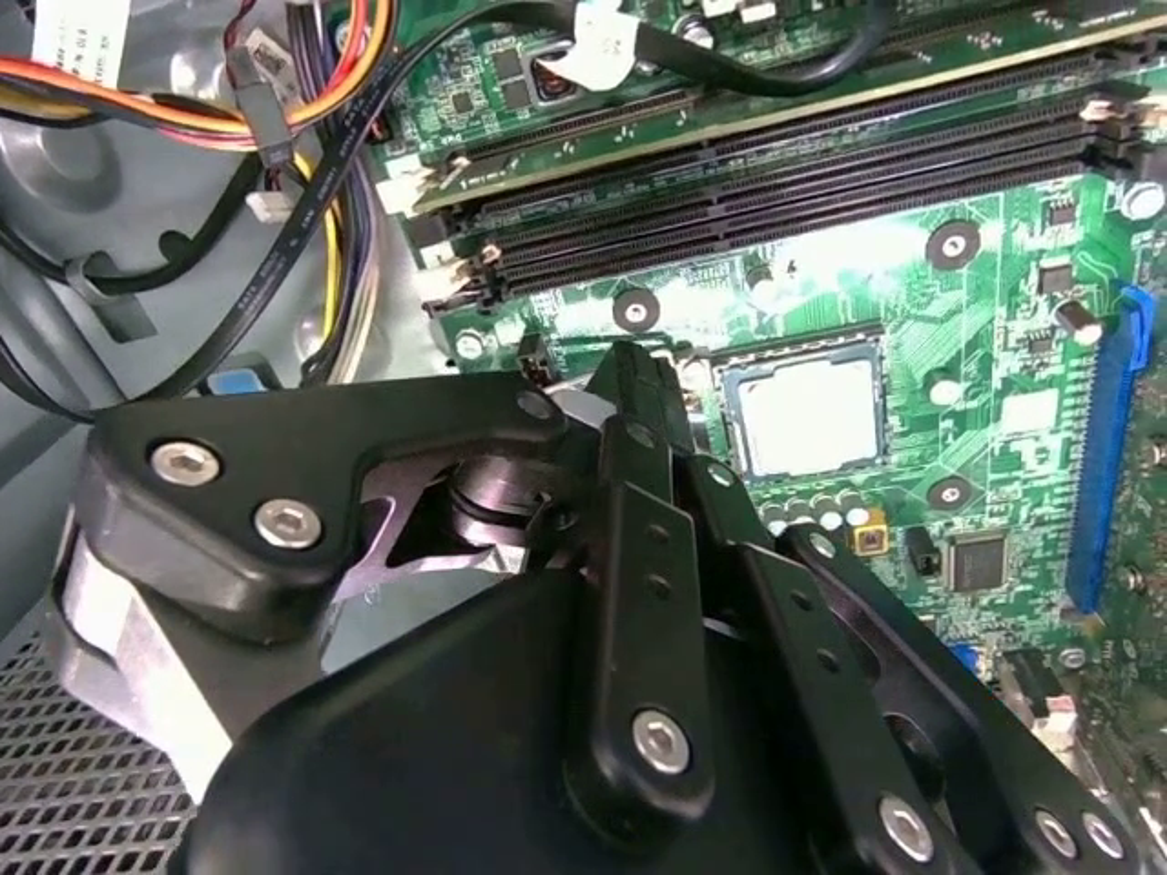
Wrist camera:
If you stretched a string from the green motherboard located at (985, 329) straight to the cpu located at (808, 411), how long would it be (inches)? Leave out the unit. 1.8
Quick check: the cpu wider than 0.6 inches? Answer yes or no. yes
